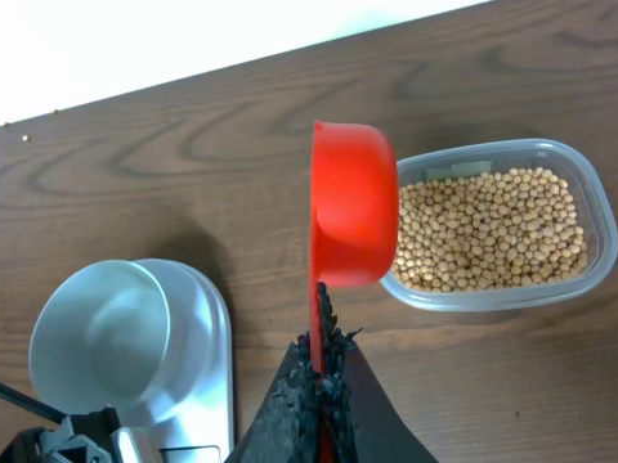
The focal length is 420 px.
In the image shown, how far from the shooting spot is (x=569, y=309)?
32.2cm

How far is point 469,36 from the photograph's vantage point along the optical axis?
0.44m

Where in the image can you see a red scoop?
[353,205]

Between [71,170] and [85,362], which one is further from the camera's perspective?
[71,170]

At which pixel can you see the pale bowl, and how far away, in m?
[110,337], 0.366 m

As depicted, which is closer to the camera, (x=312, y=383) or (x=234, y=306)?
(x=312, y=383)

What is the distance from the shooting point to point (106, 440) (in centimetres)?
22.7

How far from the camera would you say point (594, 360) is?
30.5cm

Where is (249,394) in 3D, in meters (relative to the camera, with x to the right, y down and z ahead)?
(-0.051, 0.138, 0.354)

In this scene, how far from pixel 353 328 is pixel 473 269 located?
0.11 m

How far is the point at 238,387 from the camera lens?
1.175 ft

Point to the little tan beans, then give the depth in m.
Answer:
[489, 232], 0.305 m

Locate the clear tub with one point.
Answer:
(600, 211)

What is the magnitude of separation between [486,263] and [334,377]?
0.826 feet

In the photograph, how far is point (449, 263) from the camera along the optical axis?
30.1 cm

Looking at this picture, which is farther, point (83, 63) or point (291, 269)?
point (83, 63)

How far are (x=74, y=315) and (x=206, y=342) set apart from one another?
0.12 meters

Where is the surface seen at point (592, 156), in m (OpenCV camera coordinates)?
(0.249, -0.066, 0.361)

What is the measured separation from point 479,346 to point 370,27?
356 millimetres

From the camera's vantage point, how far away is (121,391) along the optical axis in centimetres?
34.0

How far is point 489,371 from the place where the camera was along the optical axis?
0.32 m
